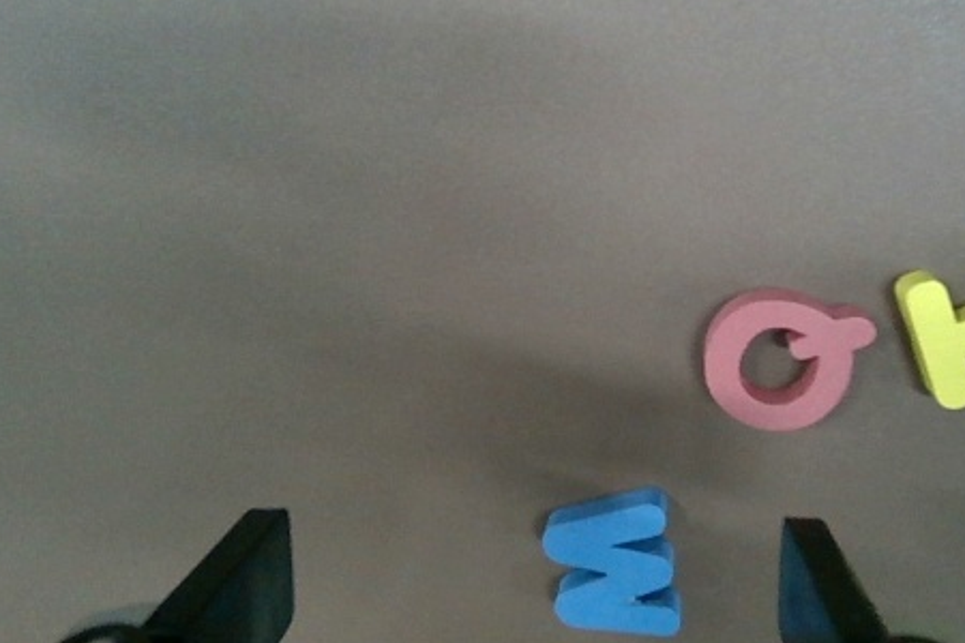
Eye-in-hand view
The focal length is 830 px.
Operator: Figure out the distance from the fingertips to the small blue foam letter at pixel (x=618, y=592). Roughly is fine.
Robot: 2 inches
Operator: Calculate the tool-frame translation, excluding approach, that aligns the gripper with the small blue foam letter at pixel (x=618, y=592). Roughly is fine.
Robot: right 1 inch, down 1 inch
